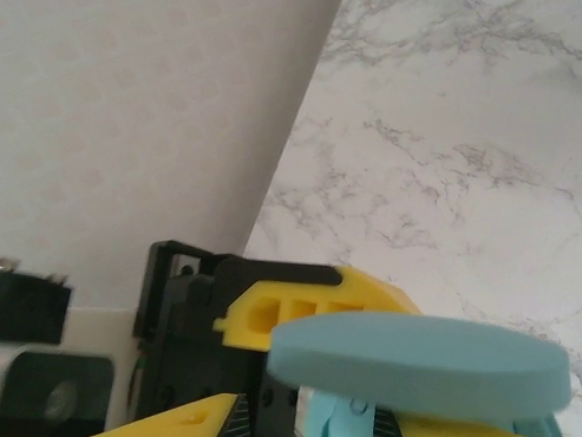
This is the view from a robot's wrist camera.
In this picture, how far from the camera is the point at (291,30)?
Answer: About 71.7 cm.
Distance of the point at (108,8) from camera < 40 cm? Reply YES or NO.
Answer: NO.
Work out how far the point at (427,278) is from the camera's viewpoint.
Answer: About 46.1 cm.
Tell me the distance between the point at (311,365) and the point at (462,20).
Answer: About 52.1 cm.
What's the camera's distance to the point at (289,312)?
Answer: About 13.0 cm.
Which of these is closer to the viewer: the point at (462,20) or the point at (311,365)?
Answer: The point at (311,365).
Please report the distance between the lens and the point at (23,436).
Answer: About 9.5 cm.
